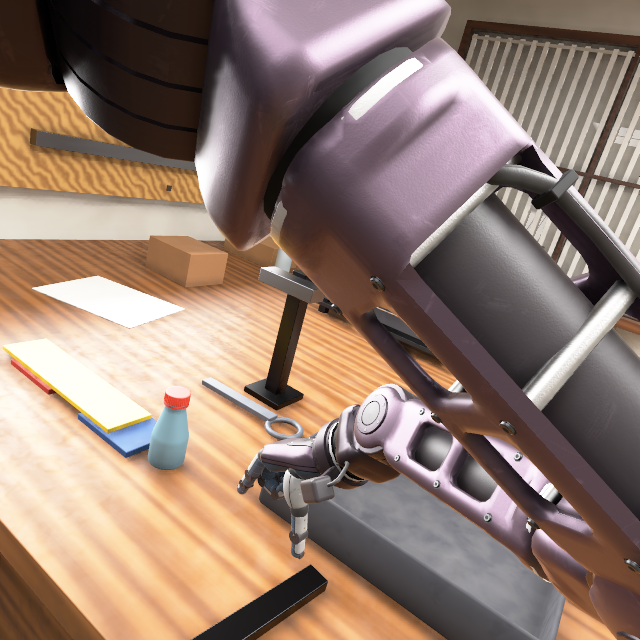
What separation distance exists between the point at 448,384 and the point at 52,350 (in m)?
1.054

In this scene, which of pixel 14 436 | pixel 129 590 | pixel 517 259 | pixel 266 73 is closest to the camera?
pixel 266 73

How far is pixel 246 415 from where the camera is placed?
3.439 ft

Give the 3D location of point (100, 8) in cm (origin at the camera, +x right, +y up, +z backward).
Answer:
(-6.5, 9.3, -14.9)

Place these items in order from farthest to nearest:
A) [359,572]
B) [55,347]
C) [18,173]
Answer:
1. [18,173]
2. [55,347]
3. [359,572]

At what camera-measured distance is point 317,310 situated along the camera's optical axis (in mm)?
1872

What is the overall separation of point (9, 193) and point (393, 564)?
1.786m

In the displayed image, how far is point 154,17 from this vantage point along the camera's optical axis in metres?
0.147

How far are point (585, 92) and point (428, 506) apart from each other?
316.7cm

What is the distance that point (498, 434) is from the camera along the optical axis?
0.163 meters

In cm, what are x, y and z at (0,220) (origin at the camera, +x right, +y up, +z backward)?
(-112.7, 35.1, -177.4)

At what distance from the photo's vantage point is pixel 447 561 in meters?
0.779

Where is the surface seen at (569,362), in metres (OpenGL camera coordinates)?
(0.077, -0.013, -0.155)

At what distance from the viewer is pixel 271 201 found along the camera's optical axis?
0.166m

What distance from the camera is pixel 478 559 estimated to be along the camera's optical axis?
801mm

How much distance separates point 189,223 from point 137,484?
189.4 centimetres

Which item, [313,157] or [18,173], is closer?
[313,157]

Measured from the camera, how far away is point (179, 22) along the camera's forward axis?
0.148 meters

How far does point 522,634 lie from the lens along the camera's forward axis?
0.595 meters

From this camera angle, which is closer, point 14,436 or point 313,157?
point 313,157

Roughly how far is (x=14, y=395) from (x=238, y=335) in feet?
2.071

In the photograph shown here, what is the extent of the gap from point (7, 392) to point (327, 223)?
96.9 centimetres

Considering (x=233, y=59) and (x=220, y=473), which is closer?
(x=233, y=59)
